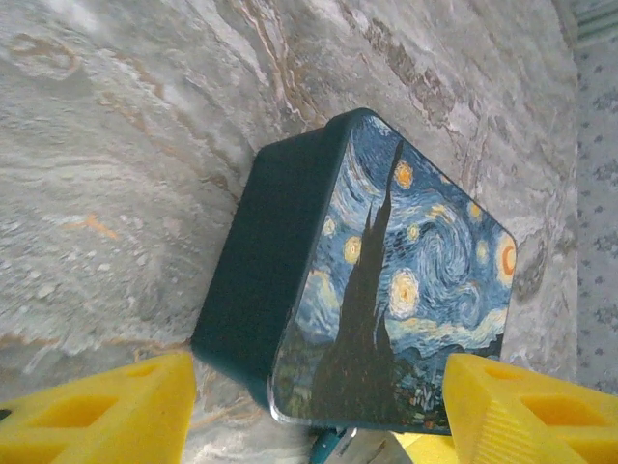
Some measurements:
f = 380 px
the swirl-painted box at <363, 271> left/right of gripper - right
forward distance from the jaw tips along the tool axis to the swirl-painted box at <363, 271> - 67mm
